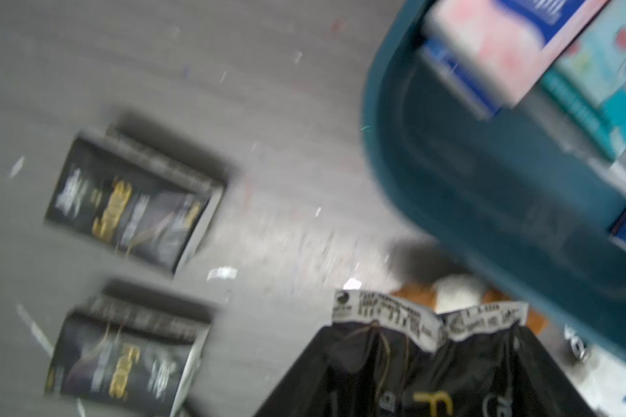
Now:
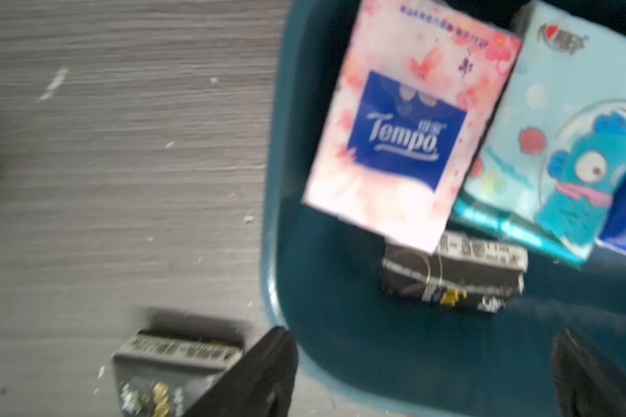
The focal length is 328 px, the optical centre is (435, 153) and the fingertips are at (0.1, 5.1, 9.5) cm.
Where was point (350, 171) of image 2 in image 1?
[486, 1]
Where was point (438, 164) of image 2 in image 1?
[552, 29]
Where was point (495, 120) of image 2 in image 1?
[601, 14]
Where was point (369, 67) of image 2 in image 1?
out of view
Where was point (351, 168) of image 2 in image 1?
out of view
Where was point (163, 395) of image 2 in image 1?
[124, 196]
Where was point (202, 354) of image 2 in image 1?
[183, 175]
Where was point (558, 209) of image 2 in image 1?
[620, 102]
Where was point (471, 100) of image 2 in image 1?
out of view
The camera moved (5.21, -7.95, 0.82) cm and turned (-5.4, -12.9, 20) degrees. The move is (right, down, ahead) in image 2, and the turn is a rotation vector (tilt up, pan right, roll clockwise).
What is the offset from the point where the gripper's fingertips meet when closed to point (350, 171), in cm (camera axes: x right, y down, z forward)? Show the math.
Match in image 1: (486, 1)
Lens distortion: small
With the camera's turn undone = (486, 1) rotated by (5.4, 12.9, -20) degrees = (501, -69)
Parallax in y = -69 − 171 = -240 px
Pixels from centre = -69 − 153 = -222 px
Depth = (focal length × move down − pixels from centre × move ahead) ÷ parallax = (328 × (-7.95) − (-222) × 0.82) ÷ (-240) = (-2607.6 − (-182.04)) ÷ (-240) = -2425.56 ÷ (-240) = 10.1 cm
Right of the camera = (x − centre x) × depth ÷ focal length = (350 − 435) × 10.1 ÷ 328 = -2.6 cm
Down from the camera = (y − centre y) × depth ÷ focal length = (171 − 153) × 10.1 ÷ 328 = 0.6 cm
Offset = (right, down, depth) − fingertips = (-2.6, 0.6, 10.1) − (0.1, 5.1, 9.5) = (-2.7, -4.5, 0.6) cm
If I closed now, would that point be between the fingertips? no
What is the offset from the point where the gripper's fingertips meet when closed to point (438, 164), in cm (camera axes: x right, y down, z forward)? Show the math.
Match in image 1: (552, 29)
Lens distortion: small
With the camera's turn undone = (552, 29) rotated by (5.4, 12.9, -20) degrees = (585, -74)
Parallax in y = -74 − 164 = -238 px
Pixels from centre = -74 − 153 = -227 px
Depth = (focal length × move down − pixels from centre × move ahead) ÷ parallax = (328 × (-7.95) − (-227) × 0.82) ÷ (-238) = (-2607.6 − (-186.14)) ÷ (-238) = -2421.46 ÷ (-238) = 10.2 cm
Right of the camera = (x − centre x) × depth ÷ focal length = (438 − 435) × 10.2 ÷ 328 = 0.1 cm
Down from the camera = (y − centre y) × depth ÷ focal length = (164 − 153) × 10.2 ÷ 328 = 0.3 cm
Offset = (right, down, depth) − fingertips = (0.1, 0.3, 10.2) − (0.1, 5.1, 9.5) = (0.0, -4.8, 0.7) cm
If I closed now, would that point be between the fingertips? no
